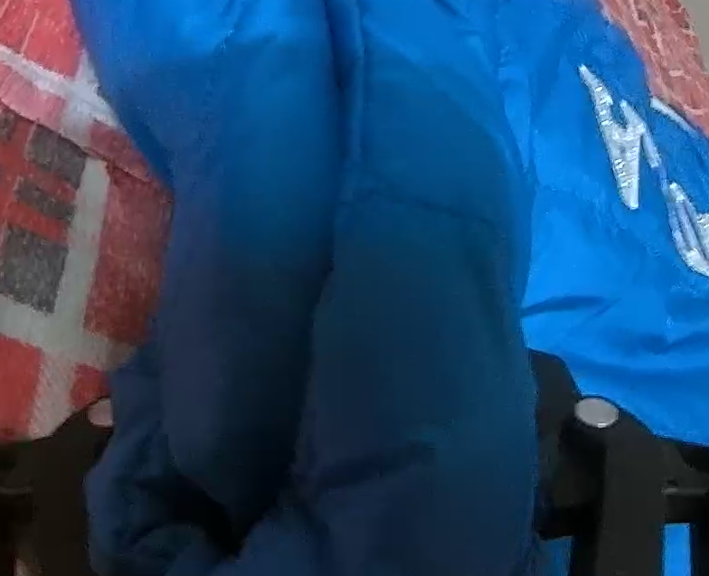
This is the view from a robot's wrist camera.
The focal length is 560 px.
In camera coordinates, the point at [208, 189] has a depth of 0.084 metres.
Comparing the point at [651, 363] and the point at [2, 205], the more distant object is the point at [651, 363].
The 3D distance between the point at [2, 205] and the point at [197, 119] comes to 0.045 metres.
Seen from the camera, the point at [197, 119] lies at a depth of 0.091 metres.
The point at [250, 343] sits 0.075 metres from the camera.
